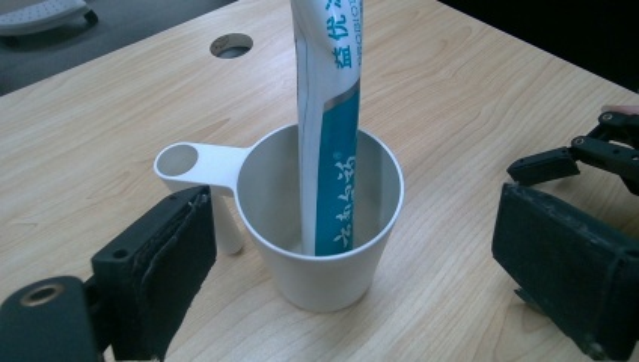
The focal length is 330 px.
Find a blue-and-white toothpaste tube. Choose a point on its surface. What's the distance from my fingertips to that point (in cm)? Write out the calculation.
Where the fingertips would meet: pixel (347, 202), depth ≈ 11.4 cm
Blue-and-white toothpaste tube: pixel (327, 113), depth ≈ 12.9 cm
Ahead = object depth − fingertip depth = 12.9 − 11.4 = 1.5 cm
Right of the fingertips ≈ -0.6 cm
Down from the fingertips ≈ -3.4 cm
Distance = √(ahead² + right² + down²) = √(1.5² + (-0.6)² + (-3.4)²) = 3.8 cm
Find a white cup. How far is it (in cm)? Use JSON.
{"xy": [324, 282], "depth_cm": 15.0}
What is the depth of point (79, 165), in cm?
28.3
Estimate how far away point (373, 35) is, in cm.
37.7
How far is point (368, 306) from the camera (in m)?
0.208
